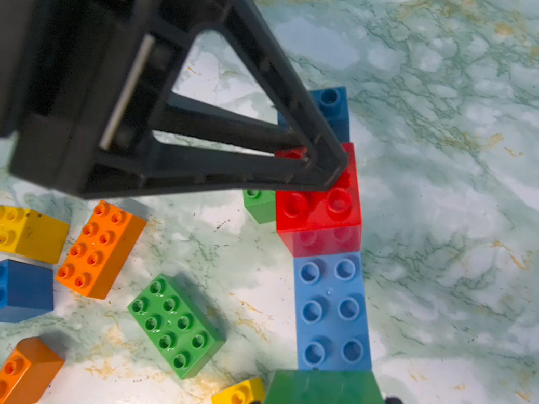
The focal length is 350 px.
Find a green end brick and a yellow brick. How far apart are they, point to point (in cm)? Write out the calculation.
Green end brick: at (188, 340), depth ≈ 22.8 cm
Yellow brick: at (22, 232), depth ≈ 24.4 cm
Gap across the image ≈ 14.0 cm
Depth gap = 24.4 - 22.8 = 1.6 cm
Straight-line distance = √(gap across the image² + depth gap²) = √(14.0² + 1.6²) = 14.1 cm
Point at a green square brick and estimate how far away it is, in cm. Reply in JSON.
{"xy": [264, 209], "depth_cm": 24.2}
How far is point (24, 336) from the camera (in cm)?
26.0
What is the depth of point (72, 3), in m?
0.064
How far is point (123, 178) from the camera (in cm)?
8.8
